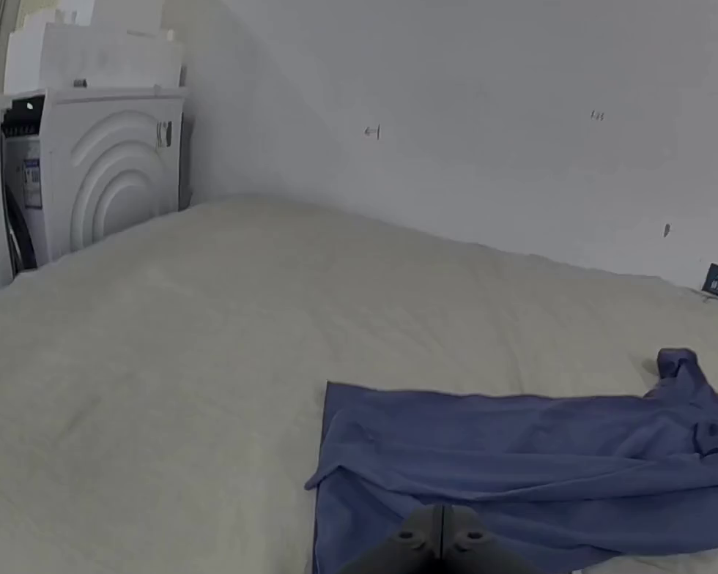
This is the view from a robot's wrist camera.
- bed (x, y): <164, 370>
